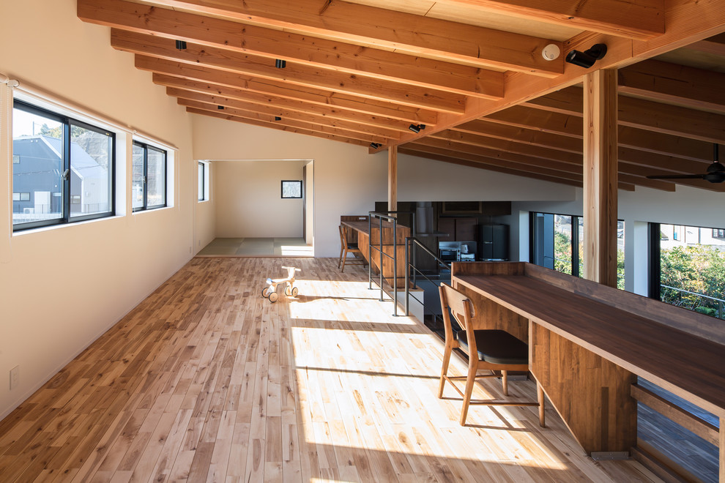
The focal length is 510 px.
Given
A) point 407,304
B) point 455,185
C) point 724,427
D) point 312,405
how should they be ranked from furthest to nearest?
point 455,185 > point 407,304 > point 312,405 > point 724,427

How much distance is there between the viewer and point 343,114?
7.17m

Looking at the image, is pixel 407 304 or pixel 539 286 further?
pixel 407 304

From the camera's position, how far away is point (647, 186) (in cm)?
796

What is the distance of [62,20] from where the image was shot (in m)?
3.81

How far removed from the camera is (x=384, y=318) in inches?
213

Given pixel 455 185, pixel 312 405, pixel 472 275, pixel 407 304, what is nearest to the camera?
pixel 312 405

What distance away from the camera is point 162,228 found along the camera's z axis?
7172 millimetres

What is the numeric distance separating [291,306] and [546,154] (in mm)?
4442

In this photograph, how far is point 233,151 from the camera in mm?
9836

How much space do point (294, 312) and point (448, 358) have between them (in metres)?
2.70

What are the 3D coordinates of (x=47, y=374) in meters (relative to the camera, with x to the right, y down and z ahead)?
(-2.19, 0.92, 3.55)

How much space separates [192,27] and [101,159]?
1720 millimetres

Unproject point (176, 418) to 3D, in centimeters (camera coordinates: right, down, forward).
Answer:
(-107, 102, 294)

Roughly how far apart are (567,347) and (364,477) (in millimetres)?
1196

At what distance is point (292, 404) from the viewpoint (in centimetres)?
318

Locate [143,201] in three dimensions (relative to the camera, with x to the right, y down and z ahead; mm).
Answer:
(-2777, -505, 6465)

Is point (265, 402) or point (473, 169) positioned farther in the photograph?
point (473, 169)

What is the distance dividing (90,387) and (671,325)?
345 cm

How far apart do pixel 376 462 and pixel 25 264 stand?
2.52 m

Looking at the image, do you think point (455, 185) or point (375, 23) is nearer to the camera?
point (375, 23)

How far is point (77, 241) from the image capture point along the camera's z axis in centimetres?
414

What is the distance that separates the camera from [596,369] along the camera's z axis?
2.62 metres
